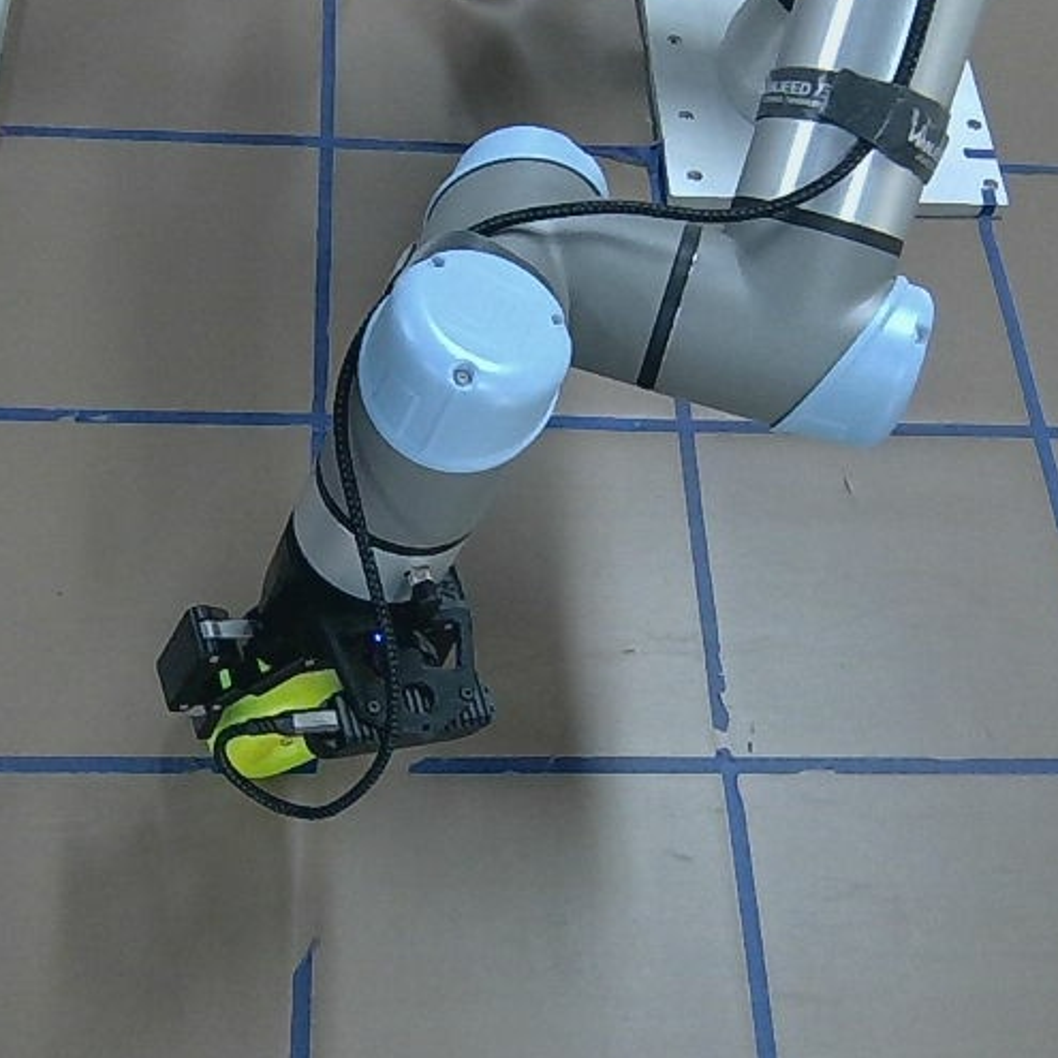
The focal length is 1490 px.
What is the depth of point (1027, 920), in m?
0.828
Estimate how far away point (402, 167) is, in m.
1.088
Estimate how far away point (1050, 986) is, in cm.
80.7
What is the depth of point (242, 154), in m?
1.084
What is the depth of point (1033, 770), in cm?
87.0
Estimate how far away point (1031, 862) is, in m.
0.841
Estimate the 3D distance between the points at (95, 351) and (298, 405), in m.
0.143
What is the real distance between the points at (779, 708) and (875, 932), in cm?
13.8
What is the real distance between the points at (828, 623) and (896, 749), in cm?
8.7
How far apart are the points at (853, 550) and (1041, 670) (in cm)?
13.2
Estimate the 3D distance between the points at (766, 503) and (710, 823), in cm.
22.2
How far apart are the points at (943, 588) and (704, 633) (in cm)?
15.9
